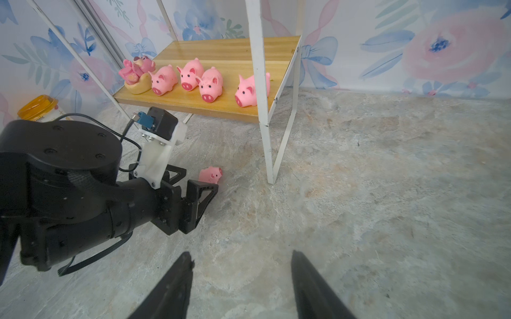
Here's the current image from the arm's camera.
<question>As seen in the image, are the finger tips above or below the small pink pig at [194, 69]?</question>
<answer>below</answer>
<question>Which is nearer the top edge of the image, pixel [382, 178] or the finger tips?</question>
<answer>pixel [382, 178]</answer>
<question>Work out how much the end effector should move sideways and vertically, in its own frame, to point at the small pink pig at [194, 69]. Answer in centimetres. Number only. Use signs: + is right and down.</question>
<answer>(-7.6, -8.1)</answer>
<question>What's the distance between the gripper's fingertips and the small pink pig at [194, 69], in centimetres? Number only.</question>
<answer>25.4</answer>
